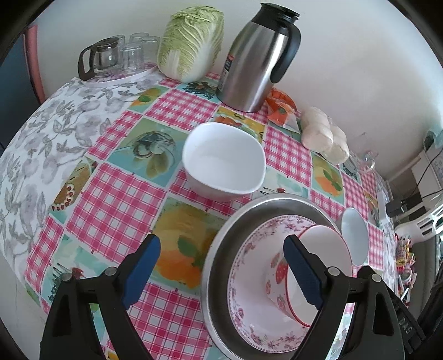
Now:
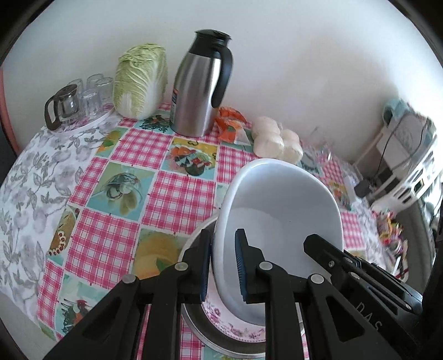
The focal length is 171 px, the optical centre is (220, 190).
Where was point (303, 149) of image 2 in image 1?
[349, 151]
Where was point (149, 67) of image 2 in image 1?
[206, 28]
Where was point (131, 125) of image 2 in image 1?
[174, 85]
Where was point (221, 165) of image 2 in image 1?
[267, 146]
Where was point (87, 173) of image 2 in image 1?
[115, 126]
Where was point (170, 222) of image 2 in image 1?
[204, 196]
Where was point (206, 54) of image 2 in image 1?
[272, 26]
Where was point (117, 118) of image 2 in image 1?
[158, 77]
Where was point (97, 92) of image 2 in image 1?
[140, 47]
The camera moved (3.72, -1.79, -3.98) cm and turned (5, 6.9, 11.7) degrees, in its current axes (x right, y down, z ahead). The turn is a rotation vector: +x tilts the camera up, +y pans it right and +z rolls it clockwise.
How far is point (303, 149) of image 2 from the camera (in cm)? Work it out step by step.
Match in image 1: (349, 151)
Lens distortion: too large to triangulate
Depth ≈ 49.7 cm
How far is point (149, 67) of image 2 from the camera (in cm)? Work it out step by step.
Match in image 1: (206, 28)
Lens distortion: too large to triangulate
Depth ≈ 28.4 cm
